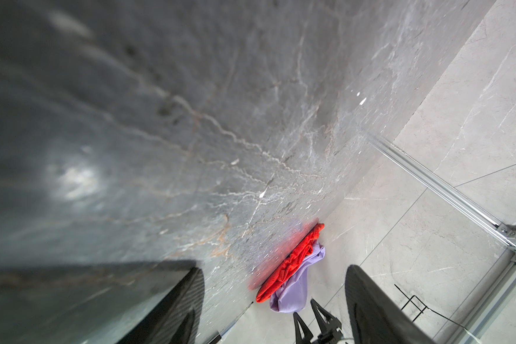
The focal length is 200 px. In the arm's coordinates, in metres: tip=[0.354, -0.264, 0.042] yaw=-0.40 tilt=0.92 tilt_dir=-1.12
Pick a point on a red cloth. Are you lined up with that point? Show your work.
Red cloth: pixel (290, 266)
Going straight down, the gripper lands at: (235, 235)
Error right in the image ≈ 0.068 m
Error up in the image ≈ -0.426 m
Image right, in the arm's axes = (cos(yaw), sin(yaw)) = (cos(-0.40), sin(-0.40)) = (0.921, -0.389)
Image up, in the arm's axes = (-sin(yaw), cos(yaw)) = (0.389, 0.921)
Move = error right * image right + error up * image up = 0.068 * (0.921, -0.389) + (-0.426) * (0.389, 0.921) = (-0.103, -0.419) m
New position = tip + move = (0.354, -0.264) + (-0.103, -0.419) = (0.251, -0.683) m
Length of the move = sqrt((-0.103)^2 + (-0.419)^2) = 0.431 m
Lined up (within 0.02 m)? 0.431 >= 0.02, so no
